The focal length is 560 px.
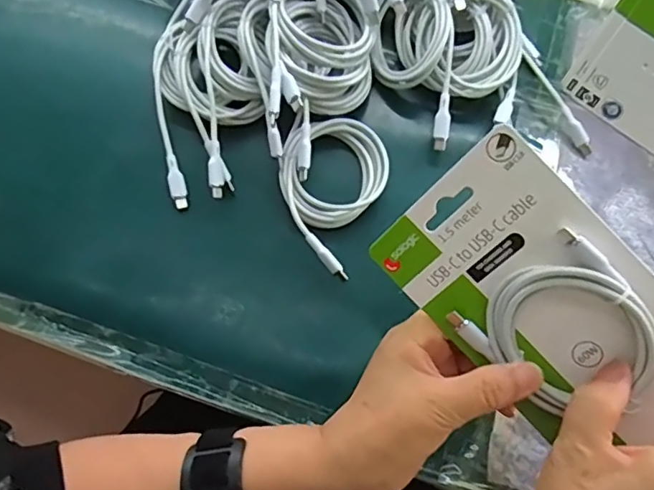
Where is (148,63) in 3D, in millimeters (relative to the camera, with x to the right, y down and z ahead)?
(-137, -139, 444)

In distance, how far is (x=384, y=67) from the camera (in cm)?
44.4

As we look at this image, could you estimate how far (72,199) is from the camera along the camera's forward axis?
43.3cm

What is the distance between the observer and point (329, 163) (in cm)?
43.9

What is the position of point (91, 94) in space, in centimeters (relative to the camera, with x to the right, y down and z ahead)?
(-18.2, -11.6, 44.7)

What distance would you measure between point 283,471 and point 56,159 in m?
0.302

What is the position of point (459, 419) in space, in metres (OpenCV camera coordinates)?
(0.067, 0.088, 0.277)

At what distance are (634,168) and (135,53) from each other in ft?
1.293

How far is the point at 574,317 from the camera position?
0.921ft

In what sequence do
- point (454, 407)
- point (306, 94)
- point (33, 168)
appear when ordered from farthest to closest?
point (33, 168)
point (306, 94)
point (454, 407)

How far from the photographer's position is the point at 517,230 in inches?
11.05

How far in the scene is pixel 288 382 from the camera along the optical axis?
37.8 centimetres

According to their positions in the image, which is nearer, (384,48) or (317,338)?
(317,338)

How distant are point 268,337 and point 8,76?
0.956 ft

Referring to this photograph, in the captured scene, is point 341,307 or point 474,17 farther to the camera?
point 474,17

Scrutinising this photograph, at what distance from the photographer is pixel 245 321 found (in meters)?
0.398

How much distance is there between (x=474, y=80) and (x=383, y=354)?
23.3 cm

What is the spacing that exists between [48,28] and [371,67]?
0.846ft

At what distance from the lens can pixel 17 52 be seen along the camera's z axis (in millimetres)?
455

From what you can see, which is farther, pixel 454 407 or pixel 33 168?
pixel 33 168

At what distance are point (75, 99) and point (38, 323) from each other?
176 mm

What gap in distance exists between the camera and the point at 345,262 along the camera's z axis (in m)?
0.396

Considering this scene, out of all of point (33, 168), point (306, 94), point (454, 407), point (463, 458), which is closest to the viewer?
point (454, 407)
